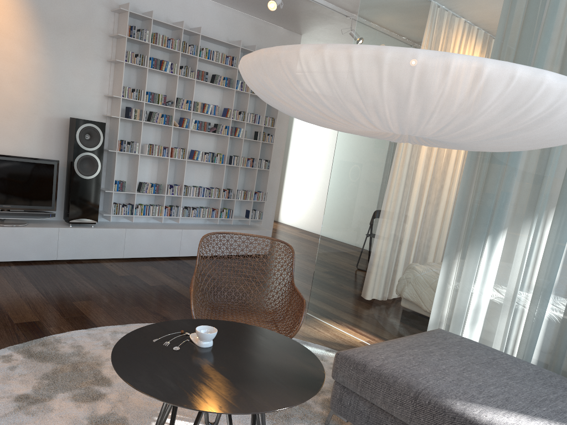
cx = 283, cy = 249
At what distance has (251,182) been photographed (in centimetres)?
606

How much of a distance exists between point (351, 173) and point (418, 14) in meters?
1.19

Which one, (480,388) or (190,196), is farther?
(190,196)

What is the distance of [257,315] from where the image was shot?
3388mm

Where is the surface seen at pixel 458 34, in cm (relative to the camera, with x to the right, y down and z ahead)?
(112, -137, 313)

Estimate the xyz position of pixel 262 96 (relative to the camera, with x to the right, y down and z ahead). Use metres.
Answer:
(-0.09, -0.62, 1.98)

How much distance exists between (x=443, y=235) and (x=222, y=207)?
338 centimetres

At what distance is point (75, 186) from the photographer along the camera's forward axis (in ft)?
14.9

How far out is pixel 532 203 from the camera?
2.81 metres

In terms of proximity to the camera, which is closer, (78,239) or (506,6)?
(506,6)

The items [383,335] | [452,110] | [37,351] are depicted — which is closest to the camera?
[452,110]

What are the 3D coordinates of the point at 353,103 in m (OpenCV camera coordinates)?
(0.23, -0.47, 1.59)

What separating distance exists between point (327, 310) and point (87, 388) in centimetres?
207

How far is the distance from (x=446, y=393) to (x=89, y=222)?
3761mm

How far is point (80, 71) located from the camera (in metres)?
4.62

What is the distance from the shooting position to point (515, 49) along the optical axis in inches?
113

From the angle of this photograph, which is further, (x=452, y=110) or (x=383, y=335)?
(x=383, y=335)

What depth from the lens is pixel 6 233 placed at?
4223 mm

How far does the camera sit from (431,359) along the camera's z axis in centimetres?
239

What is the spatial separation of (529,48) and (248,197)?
12.2ft

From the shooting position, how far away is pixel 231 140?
590 cm

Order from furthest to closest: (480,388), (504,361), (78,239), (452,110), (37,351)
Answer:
(78,239), (37,351), (504,361), (480,388), (452,110)

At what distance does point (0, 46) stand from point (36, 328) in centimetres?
262
